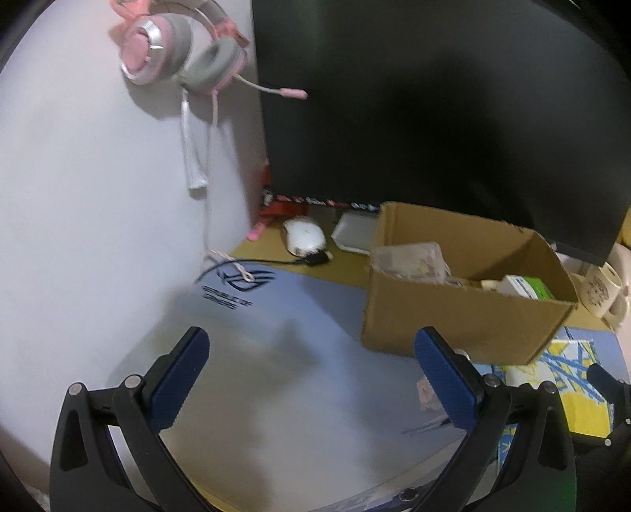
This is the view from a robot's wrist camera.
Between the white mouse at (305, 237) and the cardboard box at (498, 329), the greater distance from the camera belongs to the white mouse.
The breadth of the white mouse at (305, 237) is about 6.2 cm.
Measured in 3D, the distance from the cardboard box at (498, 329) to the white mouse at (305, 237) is 30.8 cm.
